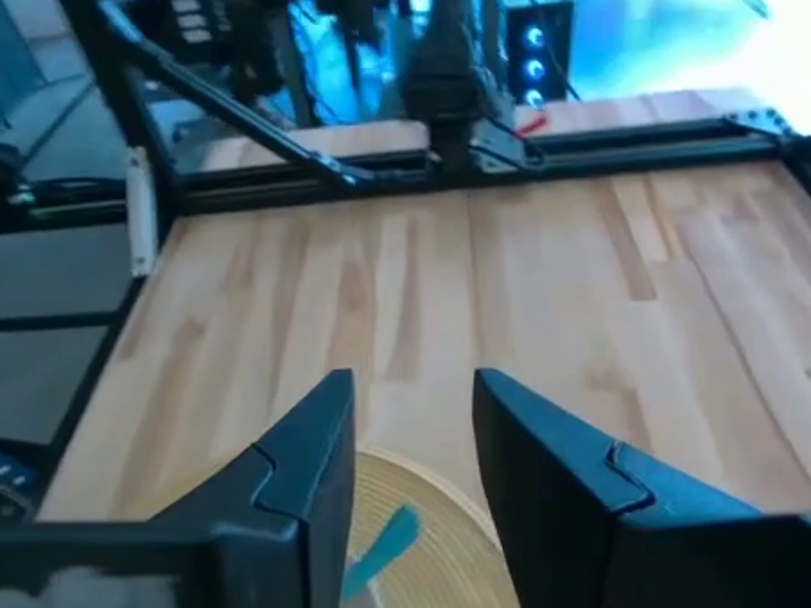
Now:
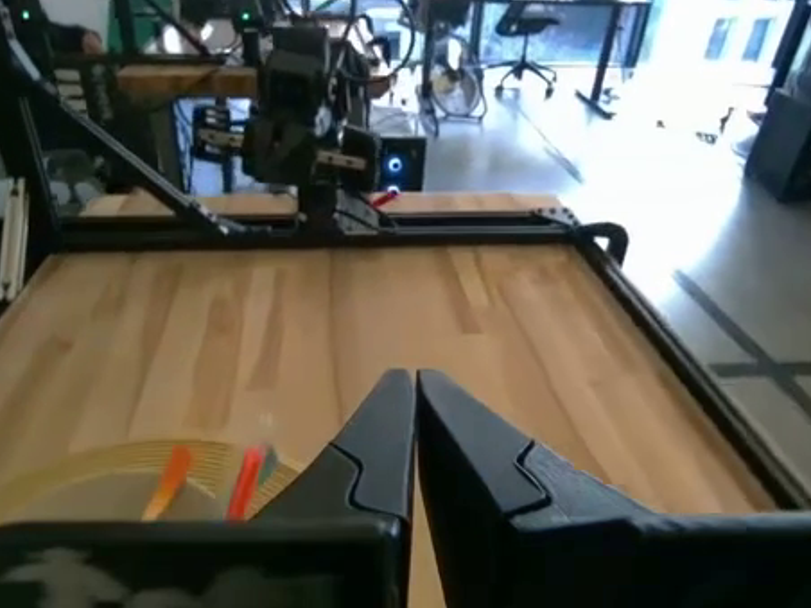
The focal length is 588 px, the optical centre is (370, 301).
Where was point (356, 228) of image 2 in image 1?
[497, 165]
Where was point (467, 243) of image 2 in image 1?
[636, 169]
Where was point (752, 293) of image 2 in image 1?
out of view
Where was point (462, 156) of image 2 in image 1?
[616, 8]
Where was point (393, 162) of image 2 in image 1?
[533, 33]
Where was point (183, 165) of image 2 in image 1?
[307, 71]
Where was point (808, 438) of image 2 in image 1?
out of view
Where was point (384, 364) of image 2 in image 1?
[538, 346]
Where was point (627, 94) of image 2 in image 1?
out of view
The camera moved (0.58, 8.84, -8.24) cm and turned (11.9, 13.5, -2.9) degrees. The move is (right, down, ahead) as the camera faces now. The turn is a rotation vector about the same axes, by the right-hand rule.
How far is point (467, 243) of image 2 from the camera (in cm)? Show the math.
Same point in image 1: (636, 169)
Lens distortion: small
Without the rotation = (636, 169) rotated by (-11.9, -13.5, 2.9) degrees = (481, 308)
Shift in y = 308 - 243 = 65 px
Pixels from centre = 308 - 301 = 7 px
Depth = (focal length · move down - pixels from centre · move ahead) / shift = (588 · 8.84 - 7 · (-8.24)) / 65 = (5197.92 - (-57.68)) / 65 = 5255.6 / 65 = 80.9 cm
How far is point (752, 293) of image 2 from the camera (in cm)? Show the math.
Same point in image 1: out of view, so can't triangulate
Estimated depth ≈ 236.3 cm
